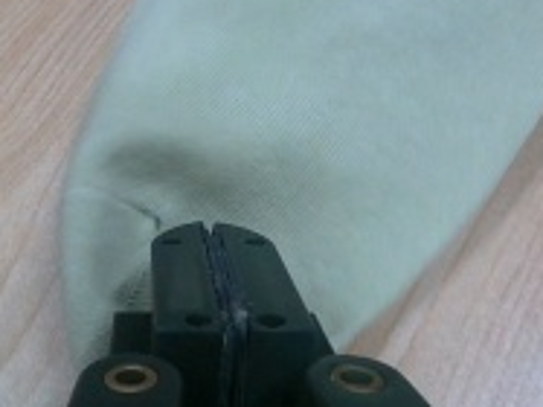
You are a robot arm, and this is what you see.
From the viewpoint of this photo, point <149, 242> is 0.102 metres away.
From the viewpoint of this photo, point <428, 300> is 0.115 metres away.
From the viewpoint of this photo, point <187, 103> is 0.117 metres away.
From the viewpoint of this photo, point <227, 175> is 0.108 metres away.
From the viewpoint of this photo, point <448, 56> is 0.131 metres away.
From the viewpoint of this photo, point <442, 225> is 0.110 metres away.
